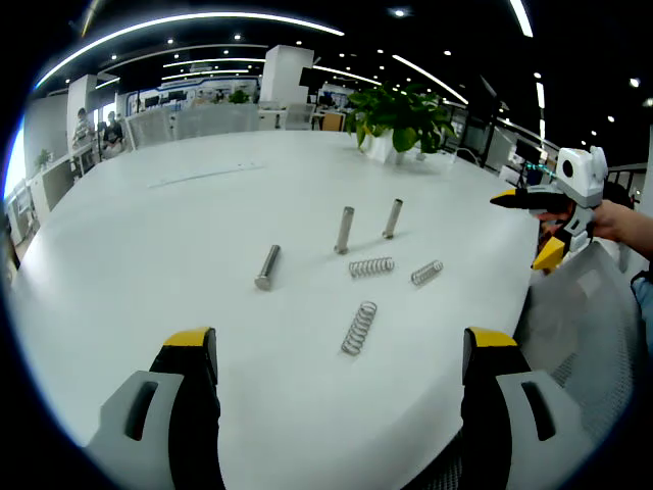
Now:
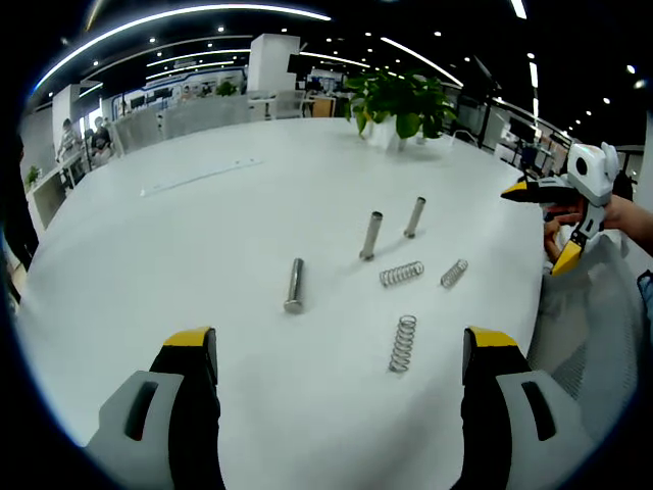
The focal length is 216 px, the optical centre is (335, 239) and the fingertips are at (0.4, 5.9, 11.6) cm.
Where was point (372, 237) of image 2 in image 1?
[345, 231]
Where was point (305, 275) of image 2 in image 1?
[279, 259]
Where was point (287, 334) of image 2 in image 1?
[252, 307]
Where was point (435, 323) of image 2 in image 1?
[400, 314]
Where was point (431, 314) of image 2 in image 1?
[396, 306]
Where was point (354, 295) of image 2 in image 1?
[322, 281]
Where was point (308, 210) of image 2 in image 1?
[296, 209]
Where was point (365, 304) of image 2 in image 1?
[331, 291]
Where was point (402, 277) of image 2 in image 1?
[371, 270]
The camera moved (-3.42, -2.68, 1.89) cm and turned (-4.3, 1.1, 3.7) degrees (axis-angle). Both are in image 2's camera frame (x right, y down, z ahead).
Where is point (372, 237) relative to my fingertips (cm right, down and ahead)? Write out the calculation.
Match in image 1: (345, 231)
Lens distortion: small
With the camera's turn undone = (345, 231) rotated by (4.3, -1.1, -3.7) degrees = (340, 214)
Parallax in x = 340 - 372 = -32 px
Pixels from centre = 340 - 335 = 5 px
Depth = (focal length * move right - pixels from centre * move ahead) / parallax = (216 * (-3.42) - 5 * 1.89) / (-32) = (-738.72 - 9.45) / (-32) = -748.17 / (-32) = 23.4 cm
Right of the camera = (x - centre x) * depth / focal length = (372 - 335) * 23.4 / 216 = 4.0 cm
Down from the camera = (y - centre y) * depth / focal length = (237 - 239) * 23.4 / 216 = -0.2 cm
From the fingertips = (right, down, depth) - fingertips = (4.0, -0.2, 23.4) - (0.4, 5.9, 11.6) = (3.6, -6.1, 11.8) cm
If I closed now, would that point be between the fingertips? no
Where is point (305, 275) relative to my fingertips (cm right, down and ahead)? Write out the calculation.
Match in image 1: (279, 259)
Lens distortion: small
With the camera's turn undone = (279, 259) rotated by (4.3, -1.1, -3.7) degrees = (276, 247)
Parallax in x = 276 - 305 = -29 px
Pixels from centre = 276 - 335 = -59 px
Depth = (focal length * move right - pixels from centre * move ahead) / parallax = (216 * (-3.42) - (-59) * 1.89) / (-29) = (-738.72 - (-111.51)) / (-29) = -627.21 / (-29) = 21.6 cm
Right of the camera = (x - centre x) * depth / focal length = (305 - 335) * 21.6 / 216 = -3.0 cm
Down from the camera = (y - centre y) * depth / focal length = (275 - 239) * 21.6 / 216 = 3.6 cm
From the fingertips = (right, down, depth) - fingertips = (-3.0, 3.6, 21.6) - (0.4, 5.9, 11.6) = (-3.4, -2.3, 10.0) cm
If I closed now, would that point be between the fingertips? no
